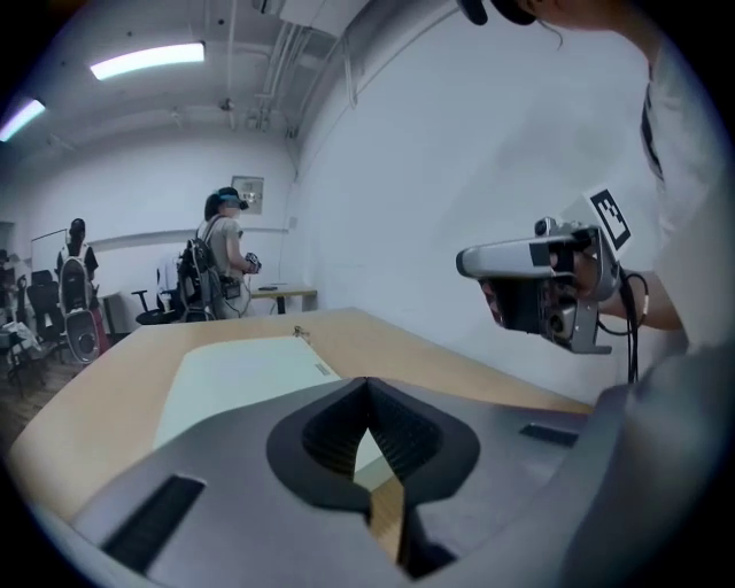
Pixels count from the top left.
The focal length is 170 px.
Q1. What's the distance to the spot at (324, 317) from the camera position, in cm?
A1. Seen from the camera, the spot at (324, 317) lies at a depth of 75.7 centimeters.

Q2. What's farther from the viewpoint: the spot at (458, 347) or the spot at (518, 383)?
A2. Between the spot at (458, 347) and the spot at (518, 383), the object deeper in the scene is the spot at (458, 347).

Q3. Give the depth of the spot at (307, 335) relative to the camera. [cm]
A3. The depth of the spot at (307, 335) is 54.5 centimeters.

Q4. Give me the depth of the spot at (295, 165). [cm]
A4. The depth at the spot at (295, 165) is 225.2 centimeters.

Q5. Tell me if the spot at (330, 247) is nearer to the camera than 70 centimeters.
A5. No

Q6. Camera distance of the spot at (306, 215), in cm?
A6. From the viewpoint of this photo, the spot at (306, 215) is 186.0 centimeters away.

